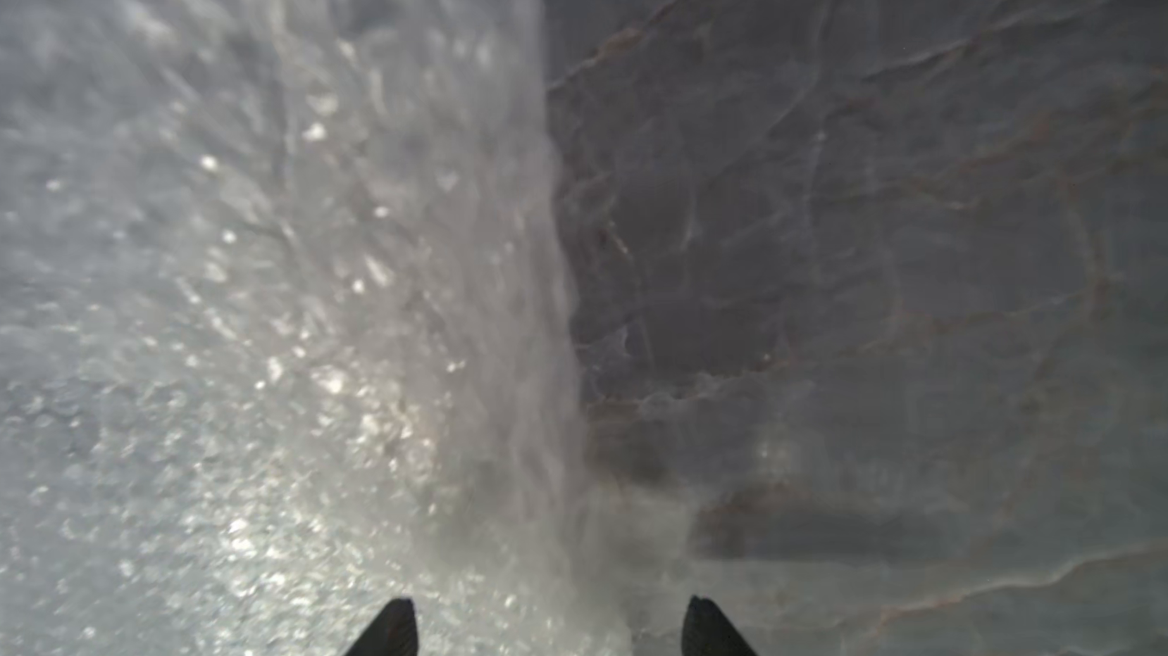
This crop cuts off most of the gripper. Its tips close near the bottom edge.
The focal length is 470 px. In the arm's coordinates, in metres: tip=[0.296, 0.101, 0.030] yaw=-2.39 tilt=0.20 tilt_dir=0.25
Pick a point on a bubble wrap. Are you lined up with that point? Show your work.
Bubble wrap: at (225, 415)
Spot straight below the gripper: (564, 549)
Offset right in the picture ≈ -0.089 m
Offset up in the picture ≈ 0.025 m
Picture right, in the arm's axes = (cos(yaw), sin(yaw)) = (cos(-2.39), sin(-2.39)) = (-0.731, -0.683)
Picture up, in the arm's axes = (-sin(yaw), cos(yaw)) = (0.683, -0.731)
Move = offset right × picture right + offset up × picture up = -0.089 × (-0.731, -0.683) + 0.025 × (0.683, -0.731) = (0.082, 0.043) m
Goal = tip + move = (0.296, 0.101) + (0.082, 0.043) = (0.378, 0.144) m
Length of the move = √(0.082² + 0.043²) = 0.093 m
Lined up (within 0.02 m)? 0.093 ≥ 0.02, so no
